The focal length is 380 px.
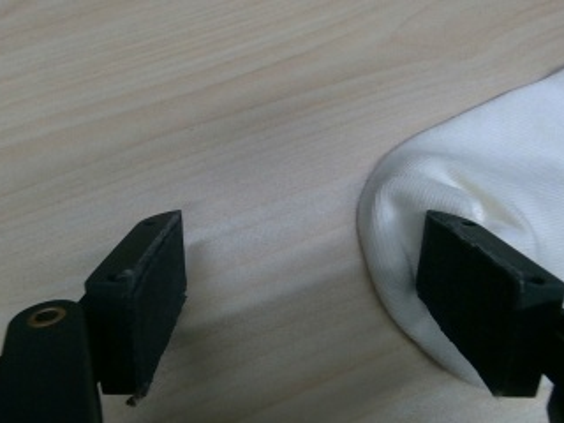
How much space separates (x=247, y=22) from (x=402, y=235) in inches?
3.59

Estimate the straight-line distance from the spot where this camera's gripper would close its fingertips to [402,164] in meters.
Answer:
0.035

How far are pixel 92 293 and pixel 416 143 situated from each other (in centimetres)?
9.8

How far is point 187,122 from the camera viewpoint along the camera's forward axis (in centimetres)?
12.1

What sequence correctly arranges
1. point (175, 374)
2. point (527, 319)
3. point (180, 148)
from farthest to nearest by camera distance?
point (180, 148) > point (175, 374) > point (527, 319)

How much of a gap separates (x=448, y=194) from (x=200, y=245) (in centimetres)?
6.8

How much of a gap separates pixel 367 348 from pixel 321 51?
95 mm

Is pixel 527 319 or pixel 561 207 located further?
pixel 561 207

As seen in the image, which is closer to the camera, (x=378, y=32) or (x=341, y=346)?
(x=341, y=346)

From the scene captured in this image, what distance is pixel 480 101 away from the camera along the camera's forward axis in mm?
125

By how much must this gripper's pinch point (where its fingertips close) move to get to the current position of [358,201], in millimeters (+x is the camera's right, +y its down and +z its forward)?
(16, -9, 0)

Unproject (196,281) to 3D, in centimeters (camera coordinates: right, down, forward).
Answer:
(-2.4, 1.9, 10.6)

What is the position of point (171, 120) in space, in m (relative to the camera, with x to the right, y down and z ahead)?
(-0.035, -0.029, 0.121)

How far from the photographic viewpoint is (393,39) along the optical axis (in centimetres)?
13.2

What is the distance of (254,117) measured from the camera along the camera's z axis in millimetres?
122

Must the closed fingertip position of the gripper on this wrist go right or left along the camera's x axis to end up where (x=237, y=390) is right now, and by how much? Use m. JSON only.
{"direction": "left", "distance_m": 0.018}

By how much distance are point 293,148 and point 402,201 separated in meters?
0.036

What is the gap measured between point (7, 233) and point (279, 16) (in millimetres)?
113

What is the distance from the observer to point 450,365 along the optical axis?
0.098 m

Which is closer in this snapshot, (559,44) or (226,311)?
(226,311)

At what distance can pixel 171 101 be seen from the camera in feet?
0.405

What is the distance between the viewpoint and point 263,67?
128mm

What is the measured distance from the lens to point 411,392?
0.097m

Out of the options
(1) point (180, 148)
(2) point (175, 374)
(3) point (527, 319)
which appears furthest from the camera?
(1) point (180, 148)

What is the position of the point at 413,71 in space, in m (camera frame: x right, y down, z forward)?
(0.044, -0.047, 0.128)

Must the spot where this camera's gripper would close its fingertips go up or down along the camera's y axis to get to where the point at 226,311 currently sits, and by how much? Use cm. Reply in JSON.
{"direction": "down", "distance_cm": 2.0}

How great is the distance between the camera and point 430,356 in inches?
3.94
